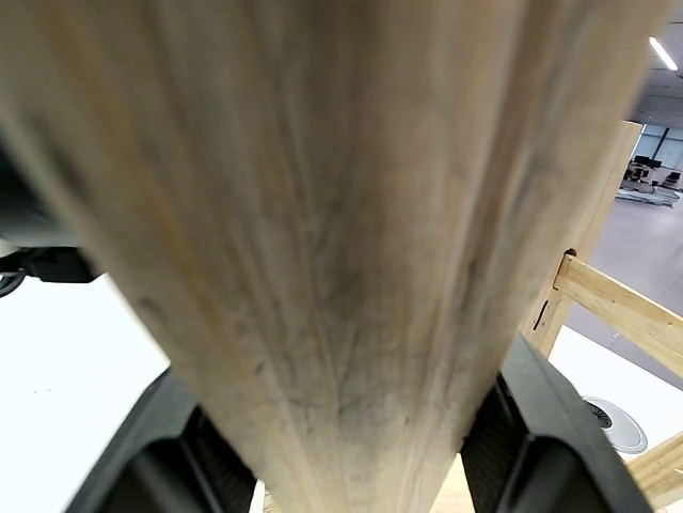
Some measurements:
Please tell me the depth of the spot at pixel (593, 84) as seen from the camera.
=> 6.1 cm
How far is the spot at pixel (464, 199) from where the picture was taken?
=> 5.2 cm
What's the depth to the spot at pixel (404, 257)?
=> 5.1 cm
